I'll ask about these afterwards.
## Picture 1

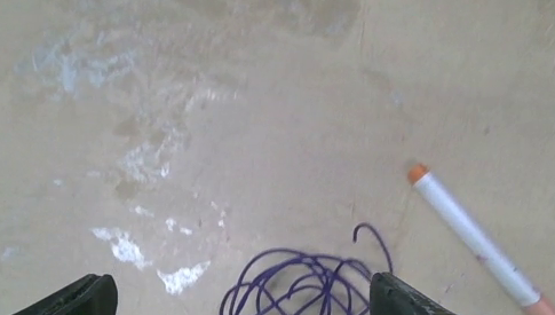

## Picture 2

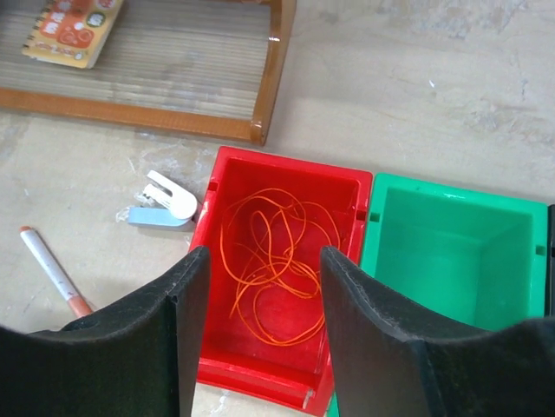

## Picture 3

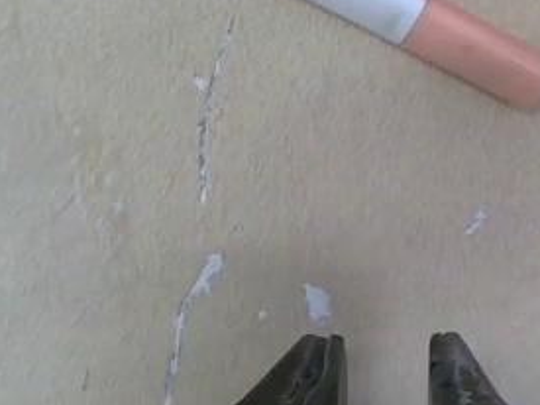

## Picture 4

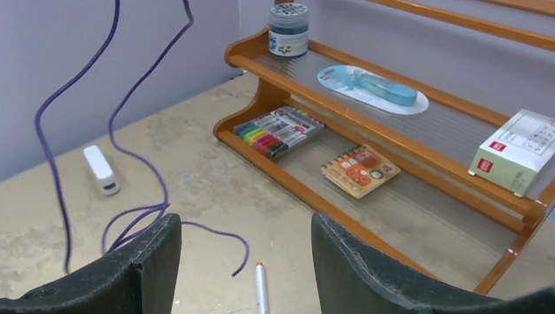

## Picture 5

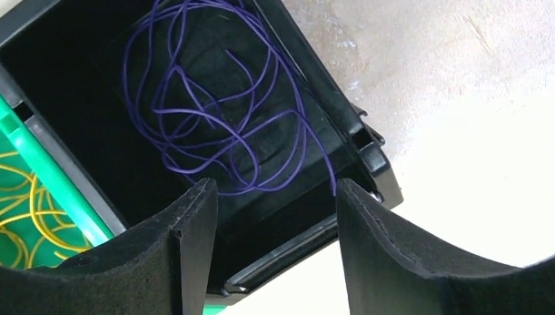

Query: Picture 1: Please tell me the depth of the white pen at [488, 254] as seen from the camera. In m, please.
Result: 0.257 meters
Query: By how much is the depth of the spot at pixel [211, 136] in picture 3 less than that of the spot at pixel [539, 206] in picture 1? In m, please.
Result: 0.101 meters
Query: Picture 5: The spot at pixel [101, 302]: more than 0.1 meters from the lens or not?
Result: No
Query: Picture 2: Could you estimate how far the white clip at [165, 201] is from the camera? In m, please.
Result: 0.346 meters
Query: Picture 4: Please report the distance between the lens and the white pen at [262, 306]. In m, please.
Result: 0.452 meters
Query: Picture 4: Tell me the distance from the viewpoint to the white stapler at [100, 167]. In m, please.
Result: 0.606 meters
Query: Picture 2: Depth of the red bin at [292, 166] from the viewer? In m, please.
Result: 0.287 meters
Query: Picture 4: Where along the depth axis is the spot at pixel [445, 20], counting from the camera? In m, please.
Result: 0.401 meters
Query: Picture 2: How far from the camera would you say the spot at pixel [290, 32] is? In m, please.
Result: 0.409 meters
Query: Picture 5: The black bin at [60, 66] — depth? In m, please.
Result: 0.197 meters
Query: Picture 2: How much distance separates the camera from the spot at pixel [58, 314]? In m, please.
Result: 0.342 meters
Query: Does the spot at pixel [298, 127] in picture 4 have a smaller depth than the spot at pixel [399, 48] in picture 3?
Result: No
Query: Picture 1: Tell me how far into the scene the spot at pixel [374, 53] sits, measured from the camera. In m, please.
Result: 0.295 meters
